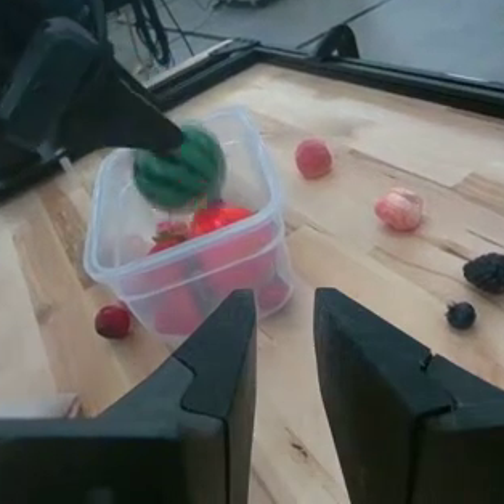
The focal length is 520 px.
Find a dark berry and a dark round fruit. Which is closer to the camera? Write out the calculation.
Dark berry: pixel (491, 272), depth ≈ 29.0 cm
Dark round fruit: pixel (177, 175), depth ≈ 32.3 cm
Comparison: 29.0 < 32.3
Closer: dark berry
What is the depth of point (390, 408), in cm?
6.5
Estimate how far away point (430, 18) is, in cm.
303.0
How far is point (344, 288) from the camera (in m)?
0.337
